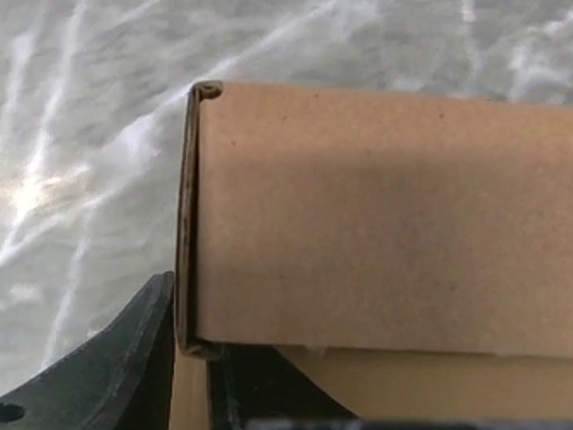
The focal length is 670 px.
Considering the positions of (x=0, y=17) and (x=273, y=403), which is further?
(x=0, y=17)

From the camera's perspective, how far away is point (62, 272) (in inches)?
7.55

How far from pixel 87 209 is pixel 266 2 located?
0.087 meters

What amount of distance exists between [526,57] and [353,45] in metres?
0.063

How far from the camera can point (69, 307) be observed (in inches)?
7.53

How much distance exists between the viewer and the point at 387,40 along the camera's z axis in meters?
0.226

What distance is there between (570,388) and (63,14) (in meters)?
0.191

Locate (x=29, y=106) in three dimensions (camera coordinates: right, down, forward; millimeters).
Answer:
(-77, -32, 193)

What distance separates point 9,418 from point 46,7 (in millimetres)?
159

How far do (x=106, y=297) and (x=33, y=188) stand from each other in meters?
0.039

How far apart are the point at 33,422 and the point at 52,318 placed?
0.424 ft

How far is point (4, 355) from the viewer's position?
0.185 meters

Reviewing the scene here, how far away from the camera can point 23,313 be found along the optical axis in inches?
7.39

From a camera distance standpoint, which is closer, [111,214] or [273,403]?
[273,403]

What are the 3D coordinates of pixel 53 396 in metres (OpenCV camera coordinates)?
(-0.028, 0.022, 0.078)

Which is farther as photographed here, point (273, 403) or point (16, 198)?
point (16, 198)

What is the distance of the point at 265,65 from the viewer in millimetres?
213

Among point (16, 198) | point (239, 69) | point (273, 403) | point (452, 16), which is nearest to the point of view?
point (273, 403)

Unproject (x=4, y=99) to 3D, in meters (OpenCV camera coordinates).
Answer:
(-0.084, -0.034, 0.191)

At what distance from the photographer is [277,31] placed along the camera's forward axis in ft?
0.707

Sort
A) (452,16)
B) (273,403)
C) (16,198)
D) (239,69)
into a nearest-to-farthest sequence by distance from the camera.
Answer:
1. (273,403)
2. (16,198)
3. (239,69)
4. (452,16)

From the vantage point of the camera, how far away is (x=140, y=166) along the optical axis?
200 millimetres

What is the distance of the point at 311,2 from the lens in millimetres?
219
